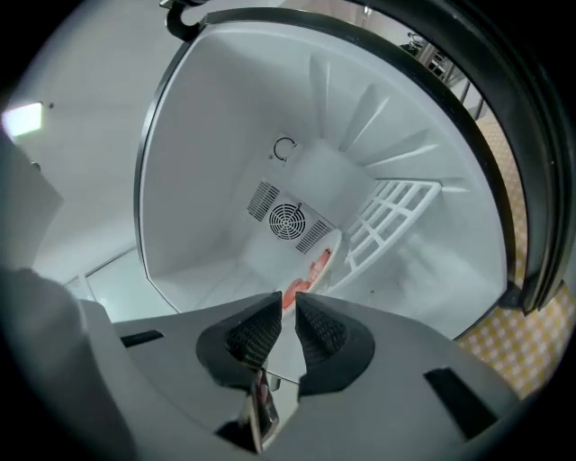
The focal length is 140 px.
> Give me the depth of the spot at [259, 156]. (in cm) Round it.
approx. 26 cm
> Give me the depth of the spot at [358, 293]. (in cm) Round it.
approx. 30 cm
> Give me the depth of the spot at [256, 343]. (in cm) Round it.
approx. 7 cm
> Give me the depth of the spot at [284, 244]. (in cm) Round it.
approx. 32 cm
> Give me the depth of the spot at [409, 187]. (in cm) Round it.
approx. 11 cm
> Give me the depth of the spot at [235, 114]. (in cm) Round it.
approx. 14 cm
